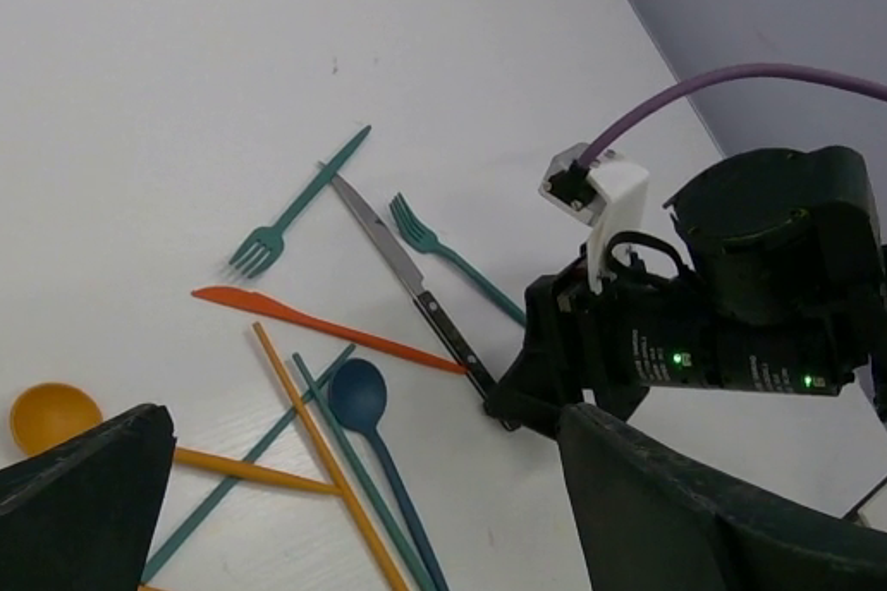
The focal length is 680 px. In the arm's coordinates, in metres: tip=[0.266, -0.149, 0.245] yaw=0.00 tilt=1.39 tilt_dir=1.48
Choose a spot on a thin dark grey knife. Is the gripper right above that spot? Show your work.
Thin dark grey knife: pixel (368, 217)
Going straight down, the gripper lands at: (180, 569)
Offset right in the picture ≈ 0.097 m
Offset up in the picture ≈ 0.246 m
Picture right, in the arm's axes = (cos(yaw), sin(yaw)) = (cos(0.00), sin(0.00)) = (1.000, 0.000)
Picture up, in the arm's axes = (-sin(yaw), cos(yaw)) = (0.000, 1.000)
Move = offset right * picture right + offset up * picture up = 0.097 * (1.000, 0.000) + 0.246 * (0.000, 1.000) = (0.097, 0.246) m
New position = tip + move = (0.266, -0.149) + (0.097, 0.246) = (0.363, 0.097) m
Length of the move = sqrt(0.097^2 + 0.246^2) = 0.264 m
Lined up (within 0.02 m)? 0.264 >= 0.02, so no
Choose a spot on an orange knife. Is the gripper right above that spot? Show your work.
Orange knife: pixel (234, 298)
Going straight down, the gripper lands at: (180, 569)
Offset right in the picture ≈ 0.010 m
Offset up in the picture ≈ 0.158 m
Picture right, in the arm's axes = (cos(yaw), sin(yaw)) = (cos(0.00), sin(0.00)) = (1.000, 0.000)
Picture up, in the arm's axes = (-sin(yaw), cos(yaw)) = (0.000, 1.000)
Move = offset right * picture right + offset up * picture up = 0.010 * (1.000, 0.000) + 0.158 * (0.000, 1.000) = (0.010, 0.158) m
New position = tip + move = (0.266, -0.149) + (0.010, 0.158) = (0.276, 0.009) m
Length of the move = sqrt(0.010^2 + 0.158^2) = 0.158 m
Lined up (within 0.02 m)? 0.158 >= 0.02, so no
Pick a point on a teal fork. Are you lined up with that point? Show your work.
Teal fork: pixel (416, 234)
Going straight down, the gripper lands at: (180, 569)
Offset right in the picture ≈ 0.136 m
Offset up in the picture ≈ 0.243 m
Picture right, in the arm's axes = (cos(yaw), sin(yaw)) = (cos(0.00), sin(0.00)) = (1.000, 0.000)
Picture up, in the arm's axes = (-sin(yaw), cos(yaw)) = (0.000, 1.000)
Move = offset right * picture right + offset up * picture up = 0.136 * (1.000, 0.000) + 0.243 * (0.000, 1.000) = (0.136, 0.243) m
New position = tip + move = (0.266, -0.149) + (0.136, 0.243) = (0.402, 0.094) m
Length of the move = sqrt(0.136^2 + 0.243^2) = 0.278 m
Lined up (within 0.02 m)? 0.278 >= 0.02, so no
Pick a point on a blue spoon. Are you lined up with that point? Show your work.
Blue spoon: pixel (356, 392)
Going straight down, the gripper lands at: (180, 569)
Offset right in the picture ≈ 0.089 m
Offset up in the picture ≈ 0.108 m
Picture right, in the arm's axes = (cos(yaw), sin(yaw)) = (cos(0.00), sin(0.00)) = (1.000, 0.000)
Picture up, in the arm's axes = (-sin(yaw), cos(yaw)) = (0.000, 1.000)
Move = offset right * picture right + offset up * picture up = 0.089 * (1.000, 0.000) + 0.108 * (0.000, 1.000) = (0.089, 0.108) m
New position = tip + move = (0.266, -0.149) + (0.089, 0.108) = (0.355, -0.041) m
Length of the move = sqrt(0.089^2 + 0.108^2) = 0.140 m
Lined up (within 0.02 m)? 0.140 >= 0.02, so no
